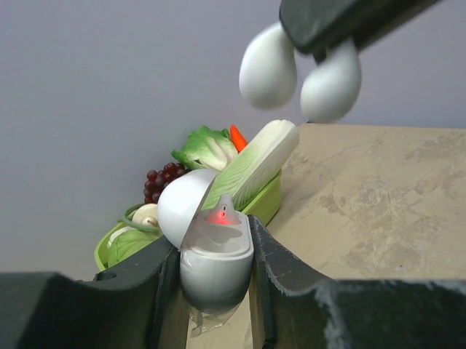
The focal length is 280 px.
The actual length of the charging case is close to five centimetres.
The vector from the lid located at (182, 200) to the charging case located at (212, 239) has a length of two centimetres.
